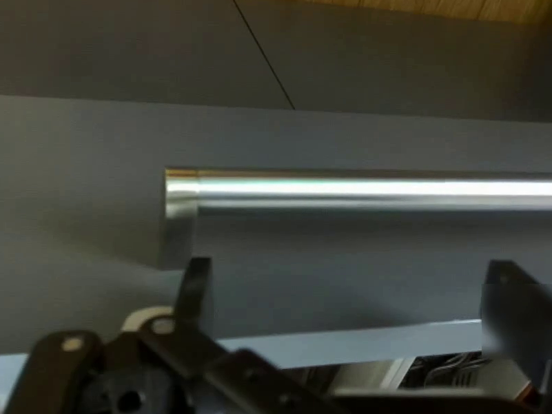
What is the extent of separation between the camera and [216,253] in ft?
0.586

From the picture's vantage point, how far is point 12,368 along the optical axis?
5.65 inches

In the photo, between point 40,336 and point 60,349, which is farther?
point 40,336

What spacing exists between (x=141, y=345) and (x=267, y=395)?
37 mm

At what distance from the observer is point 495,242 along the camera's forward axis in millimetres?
213

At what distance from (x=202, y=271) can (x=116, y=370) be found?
39 millimetres

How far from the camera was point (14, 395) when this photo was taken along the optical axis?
0.089m

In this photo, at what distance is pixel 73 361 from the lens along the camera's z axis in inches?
3.83

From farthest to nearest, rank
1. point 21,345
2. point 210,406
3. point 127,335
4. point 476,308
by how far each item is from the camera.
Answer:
point 476,308 > point 21,345 > point 127,335 > point 210,406

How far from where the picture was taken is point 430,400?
9.5 cm

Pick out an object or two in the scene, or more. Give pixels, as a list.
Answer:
- silver bar handle (426, 192)

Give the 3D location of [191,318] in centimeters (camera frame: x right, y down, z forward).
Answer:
(-2.0, 2.7, 12.0)

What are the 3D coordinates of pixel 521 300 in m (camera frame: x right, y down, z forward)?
(0.066, 0.025, 0.140)

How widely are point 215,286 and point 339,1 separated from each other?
76.8cm

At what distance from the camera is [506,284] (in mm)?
148

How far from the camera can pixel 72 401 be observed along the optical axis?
3.47 inches

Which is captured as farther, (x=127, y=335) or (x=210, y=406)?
(x=127, y=335)
